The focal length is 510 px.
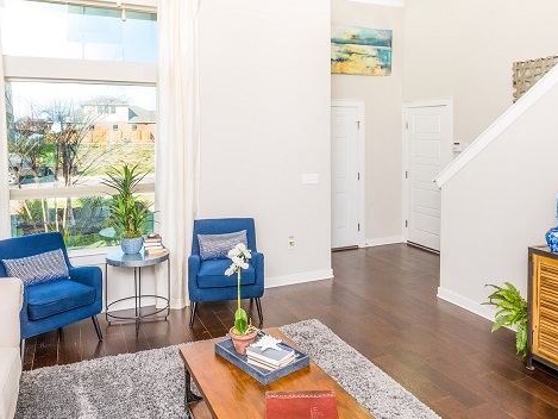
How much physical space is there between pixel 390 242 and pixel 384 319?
3.80 m

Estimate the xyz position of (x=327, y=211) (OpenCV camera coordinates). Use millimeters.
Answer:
(582, 22, 6131)

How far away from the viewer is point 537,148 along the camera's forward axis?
4168 mm

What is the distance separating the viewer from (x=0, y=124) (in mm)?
4485

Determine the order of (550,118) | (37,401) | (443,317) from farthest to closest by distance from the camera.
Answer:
(443,317), (550,118), (37,401)

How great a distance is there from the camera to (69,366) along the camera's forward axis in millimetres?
3744

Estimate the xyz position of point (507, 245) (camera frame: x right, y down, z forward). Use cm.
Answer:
(200, 32, 451)

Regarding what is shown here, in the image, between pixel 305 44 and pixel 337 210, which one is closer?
pixel 305 44

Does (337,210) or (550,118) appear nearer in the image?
(550,118)

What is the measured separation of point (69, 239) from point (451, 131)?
530 centimetres

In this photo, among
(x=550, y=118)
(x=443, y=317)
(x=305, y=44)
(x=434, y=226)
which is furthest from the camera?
(x=434, y=226)

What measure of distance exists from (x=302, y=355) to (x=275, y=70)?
3770mm

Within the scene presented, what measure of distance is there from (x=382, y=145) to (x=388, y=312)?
384 cm

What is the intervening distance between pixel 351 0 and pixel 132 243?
5.26m

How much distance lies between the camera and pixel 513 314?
3949 millimetres

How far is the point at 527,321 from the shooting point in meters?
3.69

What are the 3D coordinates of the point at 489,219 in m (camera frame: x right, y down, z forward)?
(1.92, 0.09, 4.69)

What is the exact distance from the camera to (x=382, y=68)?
8.04 metres

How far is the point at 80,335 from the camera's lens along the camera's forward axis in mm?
4412

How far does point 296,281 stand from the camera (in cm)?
600

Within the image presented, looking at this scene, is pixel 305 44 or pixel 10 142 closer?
pixel 10 142

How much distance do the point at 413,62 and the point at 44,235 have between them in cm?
602

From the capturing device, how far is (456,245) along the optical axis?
5162 millimetres
